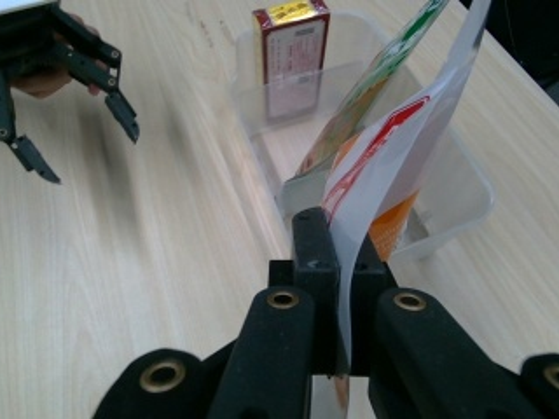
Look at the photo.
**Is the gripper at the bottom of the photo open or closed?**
Closed, pinching a packet.

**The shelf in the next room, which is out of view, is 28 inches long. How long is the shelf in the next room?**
The shelf in the next room is 28 inches long.

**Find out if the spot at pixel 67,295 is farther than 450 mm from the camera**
No.

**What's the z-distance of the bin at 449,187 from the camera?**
~306 mm.

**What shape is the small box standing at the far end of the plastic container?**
It is a rectangular box.

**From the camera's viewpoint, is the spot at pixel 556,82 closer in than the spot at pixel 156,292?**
No.

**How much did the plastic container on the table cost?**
I can't tell its price from the photo.

